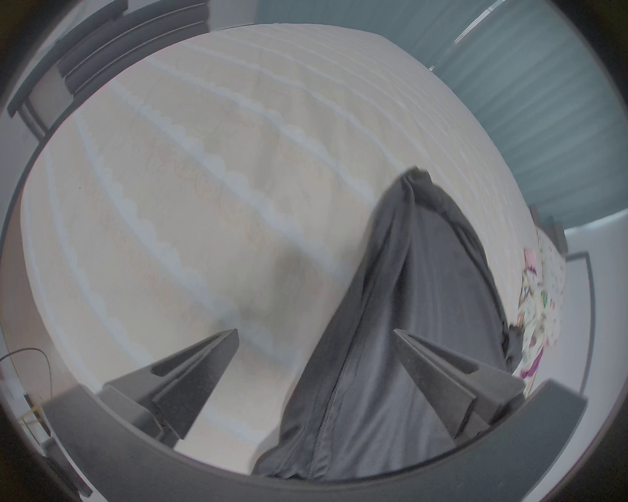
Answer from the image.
range to the spot at pixel (x=215, y=219) (centimeters)	11.4
the spot at pixel (x=324, y=290) depth (centimeters)	12.8
farther item, the spot at pixel (x=352, y=157) vs the spot at pixel (x=352, y=275)	spot at pixel (x=352, y=157)
